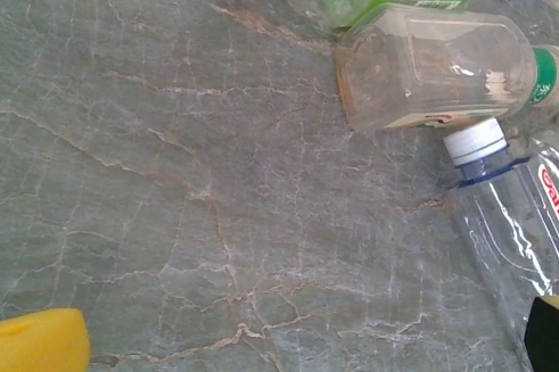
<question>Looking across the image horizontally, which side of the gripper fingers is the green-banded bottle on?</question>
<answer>right</answer>
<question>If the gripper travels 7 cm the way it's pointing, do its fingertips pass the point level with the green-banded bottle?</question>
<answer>no</answer>
